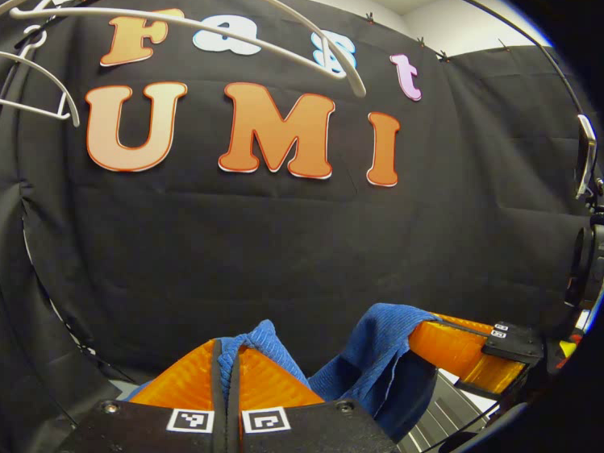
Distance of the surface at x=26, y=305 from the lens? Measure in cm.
About 42.9 cm.

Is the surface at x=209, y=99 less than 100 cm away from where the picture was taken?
Yes.

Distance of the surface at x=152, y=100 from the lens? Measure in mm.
About 577 mm.

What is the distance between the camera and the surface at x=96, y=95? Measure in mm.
About 501 mm.

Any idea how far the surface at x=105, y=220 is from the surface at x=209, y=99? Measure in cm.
About 53.7 cm.

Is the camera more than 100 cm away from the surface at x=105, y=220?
No.

